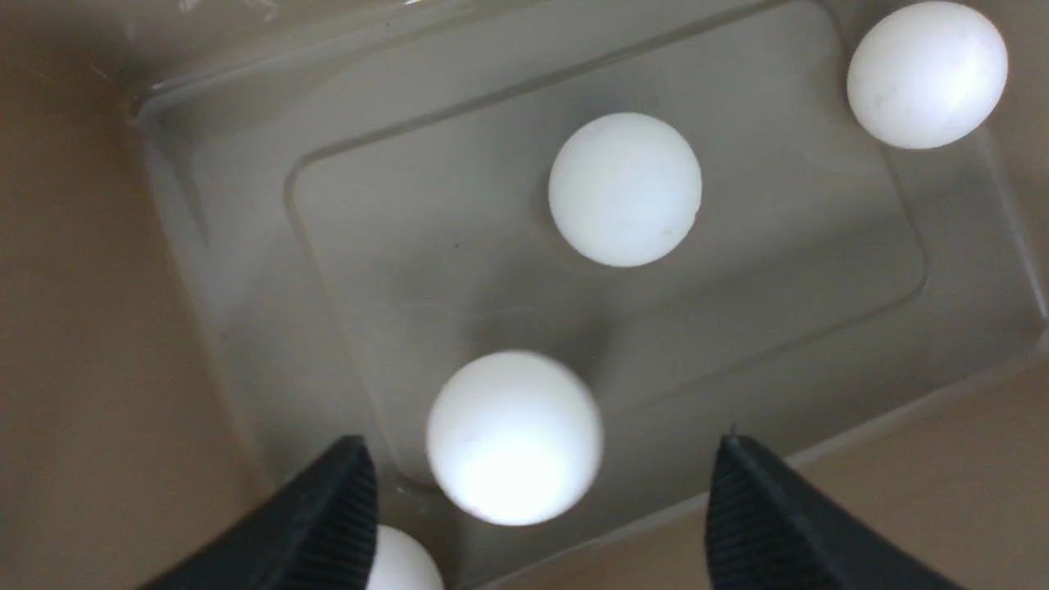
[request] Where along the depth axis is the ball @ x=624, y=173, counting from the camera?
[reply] 180 millimetres
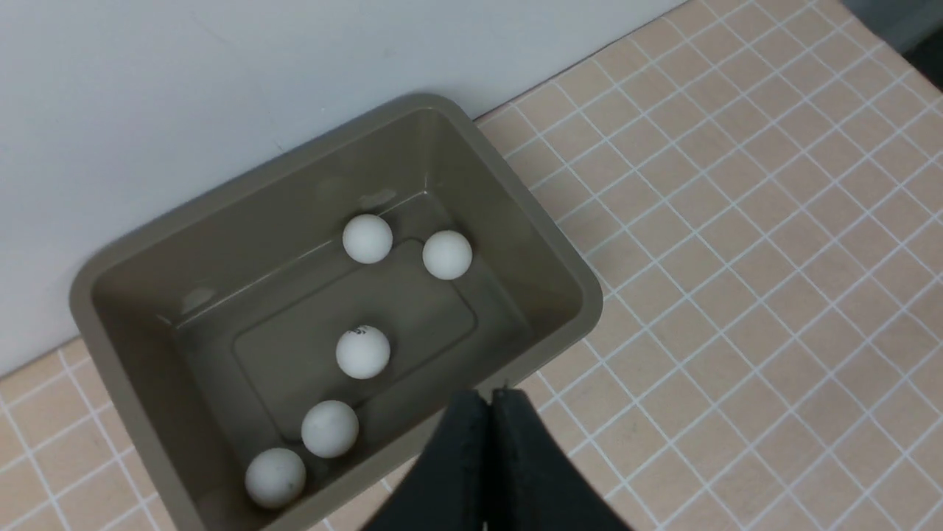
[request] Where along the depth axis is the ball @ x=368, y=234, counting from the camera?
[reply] 524 millimetres
